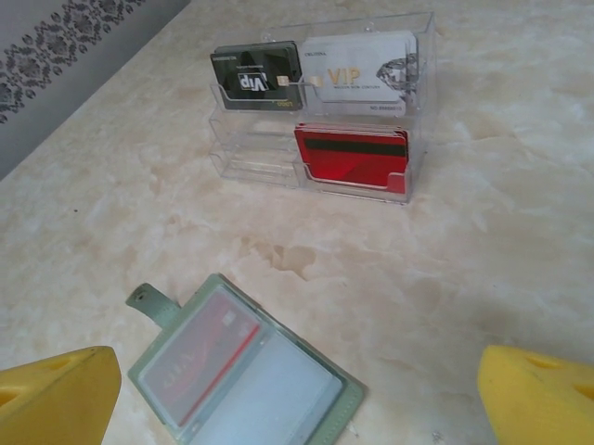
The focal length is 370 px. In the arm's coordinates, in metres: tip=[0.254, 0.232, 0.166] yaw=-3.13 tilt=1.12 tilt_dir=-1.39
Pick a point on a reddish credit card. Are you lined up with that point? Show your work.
Reddish credit card: pixel (200, 356)
Going straight down, the gripper lands at: (386, 436)
Gap right in the picture ≈ -0.128 m
Gap up in the picture ≈ 0.056 m
Picture right, in the arm's axes = (cos(yaw), sin(yaw)) = (cos(-3.13), sin(-3.13)) = (-1.000, -0.012)
Picture up, in the arm's axes = (-sin(yaw), cos(yaw)) = (0.012, -1.000)
Move = gap right × picture right + gap up × picture up = -0.128 × (-1.000, -0.012) + 0.056 × (0.012, -1.000) = (0.129, -0.054) m
Target = tip + move = (0.254, 0.232) + (0.129, -0.054) = (0.383, 0.178) m
Distance to move = √(0.129² + (-0.054)²) = 0.140 m
Lined up (within 0.02 m)? 0.140 ≥ 0.02, so no
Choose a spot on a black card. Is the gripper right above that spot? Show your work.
Black card: pixel (255, 76)
Going straight down, the gripper lands at: (386, 436)
Gap right in the picture ≈ -0.064 m
Gap up in the picture ≈ 0.276 m
Picture right, in the arm's axes = (cos(yaw), sin(yaw)) = (cos(-3.13), sin(-3.13)) = (-1.000, -0.012)
Picture up, in the arm's axes = (-sin(yaw), cos(yaw)) = (0.012, -1.000)
Move = gap right × picture right + gap up × picture up = -0.064 × (-1.000, -0.012) + 0.276 × (0.012, -1.000) = (0.067, -0.275) m
Target = tip + move = (0.254, 0.232) + (0.067, -0.275) = (0.321, -0.043) m
Distance to move = √(0.067² + (-0.275)²) = 0.283 m
Lined up (within 0.02 m)? 0.283 ≥ 0.02, so no
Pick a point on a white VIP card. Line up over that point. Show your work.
White VIP card: pixel (361, 75)
Going straight down, the gripper lands at: (386, 436)
Gap right in the picture ≈ 0.027 m (measured parallel to the ground, though from here the point appears left of the landing spot)
Gap up in the picture ≈ 0.234 m
Picture right, in the arm's axes = (cos(yaw), sin(yaw)) = (cos(-3.13), sin(-3.13)) = (-1.000, -0.012)
Picture up, in the arm's axes = (-sin(yaw), cos(yaw)) = (0.012, -1.000)
Move = gap right × picture right + gap up × picture up = 0.027 × (-1.000, -0.012) + 0.234 × (0.012, -1.000) = (-0.024, -0.234) m
Target = tip + move = (0.254, 0.232) + (-0.024, -0.234) = (0.230, -0.002) m
Distance to move = √((-0.024)² + (-0.234)²) = 0.235 m
Lined up already (within 0.02 m)? 0.235 ≥ 0.02, so no
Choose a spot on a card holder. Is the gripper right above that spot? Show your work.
Card holder: pixel (243, 378)
Going straight down, the gripper lands at: (386, 436)
Gap right in the picture ≈ -0.091 m
Gap up in the picture ≈ 0.038 m
Picture right, in the arm's axes = (cos(yaw), sin(yaw)) = (cos(-3.13), sin(-3.13)) = (-1.000, -0.012)
Picture up, in the arm's axes = (-sin(yaw), cos(yaw)) = (0.012, -1.000)
Move = gap right × picture right + gap up × picture up = -0.091 × (-1.000, -0.012) + 0.038 × (0.012, -1.000) = (0.091, -0.037) m
Target = tip + move = (0.254, 0.232) + (0.091, -0.037) = (0.345, 0.195) m
Distance to move = √(0.091² + (-0.037)²) = 0.098 m
Lined up (within 0.02 m)? 0.098 ≥ 0.02, so no
